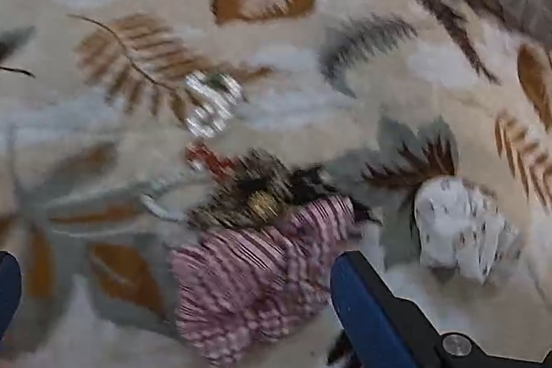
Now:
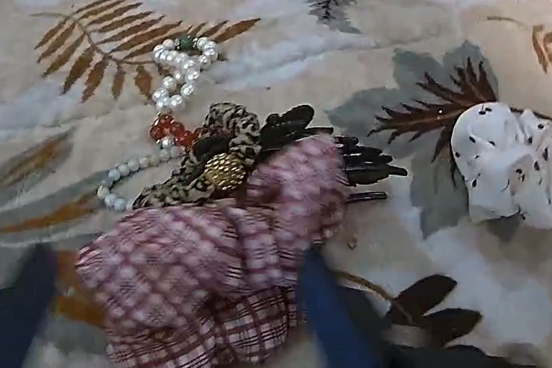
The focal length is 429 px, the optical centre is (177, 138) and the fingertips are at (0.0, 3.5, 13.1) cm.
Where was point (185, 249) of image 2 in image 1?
[256, 263]
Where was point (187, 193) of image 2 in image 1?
[236, 218]
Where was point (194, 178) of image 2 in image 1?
[239, 206]
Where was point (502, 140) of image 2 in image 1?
[453, 209]
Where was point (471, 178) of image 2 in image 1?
[426, 234]
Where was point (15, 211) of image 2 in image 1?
[71, 206]
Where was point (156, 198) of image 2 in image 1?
[215, 219]
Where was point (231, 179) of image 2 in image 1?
[268, 212]
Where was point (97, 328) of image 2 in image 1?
[145, 309]
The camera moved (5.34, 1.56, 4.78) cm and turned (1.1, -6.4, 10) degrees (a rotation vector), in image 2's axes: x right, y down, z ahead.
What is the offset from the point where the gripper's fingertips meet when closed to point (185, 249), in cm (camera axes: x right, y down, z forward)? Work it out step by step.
Same point in image 1: (256, 263)
Lens distortion: small
With the camera's turn undone = (256, 263) rotated by (-1.1, 6.4, -10) degrees = (329, 255)
Disparity in x = 329 - 185 = 144 px
Pixels from centre = 329 - 177 = 152 px
Depth = (focal length * move right - pixels from centre * move ahead) / disparity = (429 * 5.34 - 152 * 4.78) / 144 = (2290.86 - 726.56) / 144 = 1564.3 / 144 = 10.9 cm
Right of the camera = (x - centre x) * depth / focal length = (185 - 177) * 10.9 / 429 = 0.2 cm
Down from the camera = (y - centre y) * depth / focal length = (249 - 138) * 10.9 / 429 = 2.8 cm
Offset = (right, down, depth) - fingertips = (0.2, 2.8, 10.9) - (0.0, 3.5, 13.1) = (0.2, -0.7, -2.2) cm
Between the fingers? maybe
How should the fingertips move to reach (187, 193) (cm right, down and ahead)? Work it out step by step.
Same point in image 1: (236, 218)
Lens distortion: small
With the camera's turn undone = (236, 218) rotated by (-1.1, 6.4, -10) degrees = (300, 212)
Disparity in x = 300 - 187 = 113 px
Pixels from centre = 300 - 177 = 123 px
Depth = (focal length * move right - pixels from centre * move ahead) / disparity = (429 * 5.34 - 123 * 4.78) / 113 = (2290.86 - 587.94) / 113 = 1702.92 / 113 = 15.1 cm
Right of the camera = (x - centre x) * depth / focal length = (187 - 177) * 15.1 / 429 = 0.4 cm
Down from the camera = (y - centre y) * depth / focal length = (193 - 138) * 15.1 / 429 = 1.9 cm
Offset = (right, down, depth) - fingertips = (0.4, 1.9, 15.1) - (0.0, 3.5, 13.1) = (0.4, -1.6, 2.0) cm
Between the fingers? no
